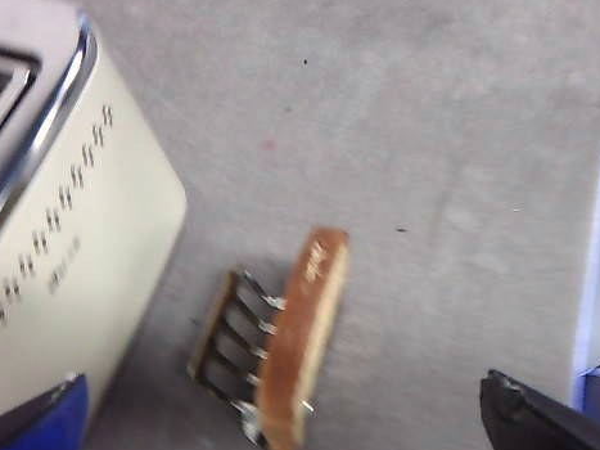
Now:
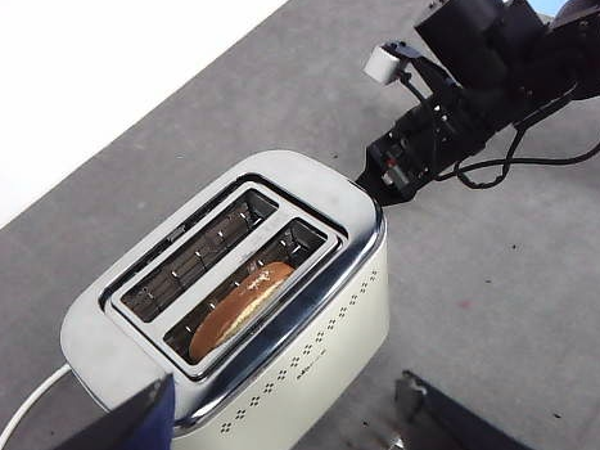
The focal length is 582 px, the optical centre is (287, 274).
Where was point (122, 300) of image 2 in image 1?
out of view
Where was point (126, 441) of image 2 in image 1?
on the gripper
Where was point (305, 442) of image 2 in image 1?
[127, 371]
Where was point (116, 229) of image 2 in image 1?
out of view
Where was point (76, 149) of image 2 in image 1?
out of view
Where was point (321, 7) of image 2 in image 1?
out of view
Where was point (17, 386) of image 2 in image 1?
out of view
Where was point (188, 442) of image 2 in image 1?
out of view
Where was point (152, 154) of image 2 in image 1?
out of view
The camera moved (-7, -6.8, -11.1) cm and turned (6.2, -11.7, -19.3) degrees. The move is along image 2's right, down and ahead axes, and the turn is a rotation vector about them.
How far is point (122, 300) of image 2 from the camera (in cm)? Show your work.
In image 1: out of view, so can't triangulate
Depth by eye ≈ 44.1 cm
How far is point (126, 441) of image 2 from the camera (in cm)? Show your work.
In image 1: it moves with the camera, so can't triangulate
Depth by eye ≈ 9.8 cm
